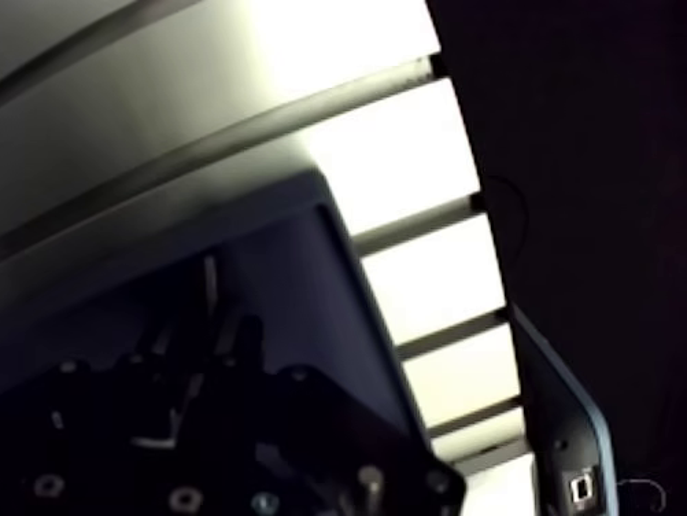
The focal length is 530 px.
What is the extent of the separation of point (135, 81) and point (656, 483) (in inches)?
97.82

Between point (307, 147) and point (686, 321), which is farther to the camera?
point (686, 321)

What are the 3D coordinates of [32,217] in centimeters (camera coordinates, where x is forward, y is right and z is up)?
(16.3, -11.0, 1.5)

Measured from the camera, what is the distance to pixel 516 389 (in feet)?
0.724

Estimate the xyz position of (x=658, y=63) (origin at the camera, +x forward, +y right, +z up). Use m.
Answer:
(1.115, 0.823, 0.502)

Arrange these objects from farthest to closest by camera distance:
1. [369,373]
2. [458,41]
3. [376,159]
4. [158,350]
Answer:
[458,41]
[369,373]
[376,159]
[158,350]

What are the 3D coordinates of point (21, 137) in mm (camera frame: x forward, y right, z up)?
(151, -108, 42)

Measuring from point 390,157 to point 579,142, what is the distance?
1.193 m

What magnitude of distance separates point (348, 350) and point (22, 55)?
0.156 metres

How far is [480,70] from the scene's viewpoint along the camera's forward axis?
1094mm

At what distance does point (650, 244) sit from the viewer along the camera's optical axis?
4.400 feet

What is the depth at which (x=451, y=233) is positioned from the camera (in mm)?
186

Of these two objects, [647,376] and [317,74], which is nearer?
[317,74]

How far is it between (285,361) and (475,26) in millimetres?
1063

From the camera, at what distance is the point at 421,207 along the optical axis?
0.178 m

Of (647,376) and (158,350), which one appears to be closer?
(158,350)

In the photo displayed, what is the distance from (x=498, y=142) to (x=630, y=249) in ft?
1.772

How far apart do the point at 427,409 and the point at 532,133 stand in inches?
43.15

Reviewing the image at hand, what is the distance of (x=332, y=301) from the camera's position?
18.3 cm

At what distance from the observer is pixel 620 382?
1569mm

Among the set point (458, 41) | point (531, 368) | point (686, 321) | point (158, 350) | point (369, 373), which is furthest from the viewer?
point (686, 321)

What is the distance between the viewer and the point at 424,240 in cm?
18.6

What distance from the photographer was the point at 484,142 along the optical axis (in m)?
1.168
